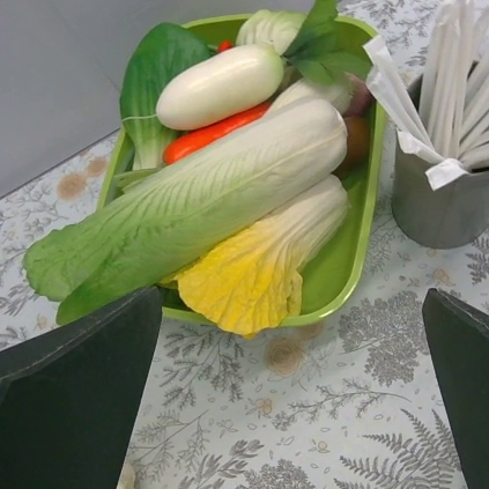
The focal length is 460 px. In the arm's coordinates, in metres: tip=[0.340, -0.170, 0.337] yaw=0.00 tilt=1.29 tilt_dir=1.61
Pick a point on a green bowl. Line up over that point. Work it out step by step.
Green bowl: at (332, 274)
Where the gripper would land: (342, 393)
Gap right in the picture: about -0.006 m
Gap up in the picture: about 0.118 m
Picture right, in the arm's axes = (cos(yaw), sin(yaw)) = (cos(0.00), sin(0.00)) = (1.000, 0.000)
Picture up, in the arm's axes = (-sin(yaw), cos(yaw)) = (0.000, 1.000)
Move = gap right * picture right + gap up * picture up = -0.006 * (1.000, 0.000) + 0.118 * (0.000, 1.000) = (-0.006, 0.118) m
Goal = tip + move = (0.340, -0.170) + (-0.006, 0.118) = (0.334, -0.052) m
Distance to move = sqrt((-0.006)^2 + 0.118^2) = 0.118 m
Lined up before moving (within 0.02 m)? 0.118 >= 0.02, so no
